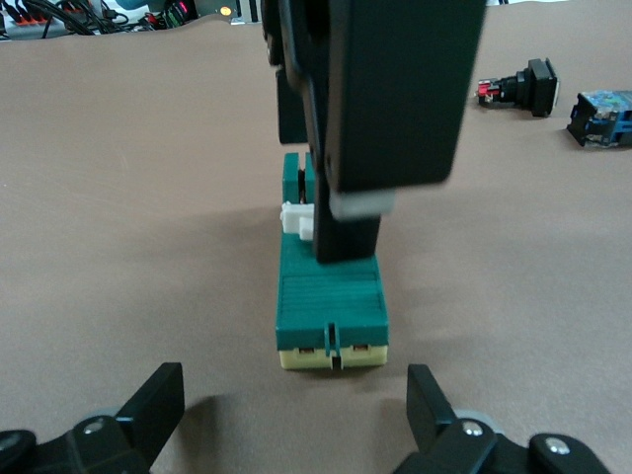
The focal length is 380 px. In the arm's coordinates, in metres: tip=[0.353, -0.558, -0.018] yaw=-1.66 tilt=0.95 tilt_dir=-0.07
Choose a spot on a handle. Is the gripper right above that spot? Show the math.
Handle: at (296, 217)
Where the gripper would land: (295, 385)
Error right in the picture: about 0.004 m
Error up in the picture: about 0.045 m
Picture right, in the arm's axes = (cos(yaw), sin(yaw)) = (cos(-1.66), sin(-1.66)) = (-0.089, -0.996)
Picture up, in the arm's axes = (-sin(yaw), cos(yaw)) = (0.996, -0.089)
Move = error right * picture right + error up * picture up = 0.004 * (-0.089, -0.996) + 0.045 * (0.996, -0.089) = (0.044, -0.008) m
Target = tip + move = (0.353, -0.558) + (0.044, -0.008) = (0.397, -0.566) m
Distance to move = sqrt(0.044^2 + (-0.008)^2) = 0.045 m
Lined up (within 0.02 m)? 0.045 >= 0.02, so no
